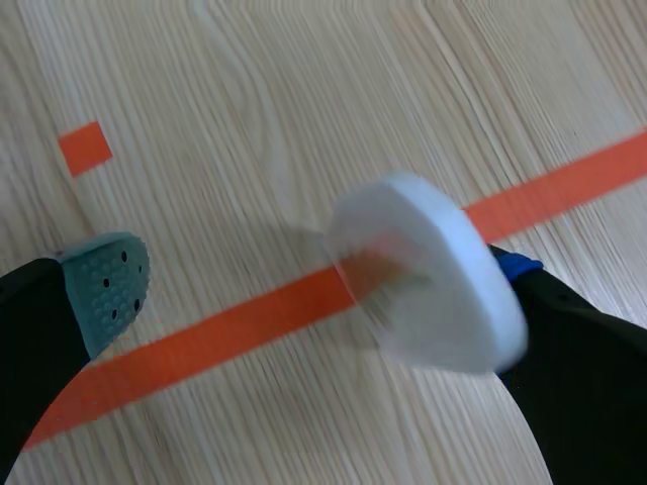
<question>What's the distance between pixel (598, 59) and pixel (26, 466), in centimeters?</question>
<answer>31.6 centimeters</answer>
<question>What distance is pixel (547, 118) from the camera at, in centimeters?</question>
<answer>18.7 centimeters</answer>
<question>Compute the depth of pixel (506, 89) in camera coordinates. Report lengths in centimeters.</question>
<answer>18.8 centimeters</answer>
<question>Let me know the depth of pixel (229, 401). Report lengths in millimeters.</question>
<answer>165 millimeters</answer>
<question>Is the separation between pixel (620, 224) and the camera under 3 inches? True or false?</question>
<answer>False</answer>
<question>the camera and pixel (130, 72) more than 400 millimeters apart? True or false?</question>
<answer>False</answer>
